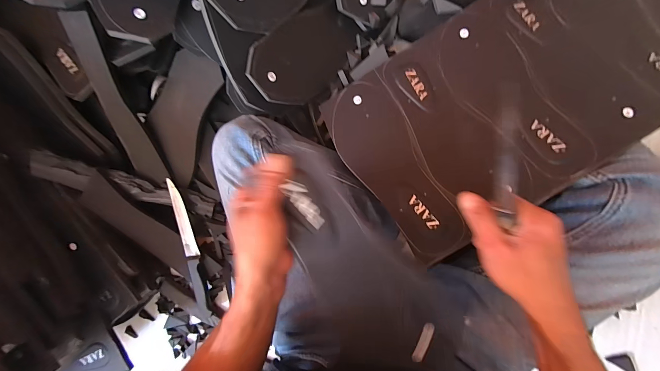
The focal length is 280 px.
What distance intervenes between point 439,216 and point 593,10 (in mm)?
345

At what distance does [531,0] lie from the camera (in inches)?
15.05

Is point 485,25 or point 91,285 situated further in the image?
point 91,285

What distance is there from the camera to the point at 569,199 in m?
0.341

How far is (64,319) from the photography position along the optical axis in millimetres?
378

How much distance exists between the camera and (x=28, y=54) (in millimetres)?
412

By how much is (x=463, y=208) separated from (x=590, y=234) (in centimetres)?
17.8

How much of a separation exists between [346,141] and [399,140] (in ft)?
0.236

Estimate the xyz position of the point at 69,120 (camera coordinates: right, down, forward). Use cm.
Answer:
(-41.3, -10.3, 44.8)

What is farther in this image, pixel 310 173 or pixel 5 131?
pixel 5 131

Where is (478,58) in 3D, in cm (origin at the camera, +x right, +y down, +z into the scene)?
(19.9, -17.0, 38.0)

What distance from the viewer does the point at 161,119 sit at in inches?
17.77

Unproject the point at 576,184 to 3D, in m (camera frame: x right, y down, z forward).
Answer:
(0.290, -0.001, 0.334)

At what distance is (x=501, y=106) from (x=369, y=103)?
16.9cm

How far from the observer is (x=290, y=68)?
39.5 centimetres

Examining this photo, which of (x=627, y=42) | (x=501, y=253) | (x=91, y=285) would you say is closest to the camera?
(x=501, y=253)

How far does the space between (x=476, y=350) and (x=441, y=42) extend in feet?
1.342

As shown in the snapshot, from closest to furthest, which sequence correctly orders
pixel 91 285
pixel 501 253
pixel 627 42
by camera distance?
pixel 501 253 → pixel 627 42 → pixel 91 285

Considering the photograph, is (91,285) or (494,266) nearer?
(494,266)

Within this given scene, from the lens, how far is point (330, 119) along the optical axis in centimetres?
40.5

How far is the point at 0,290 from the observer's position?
1.129ft

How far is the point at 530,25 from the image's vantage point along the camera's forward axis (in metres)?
0.376

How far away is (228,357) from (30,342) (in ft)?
0.910
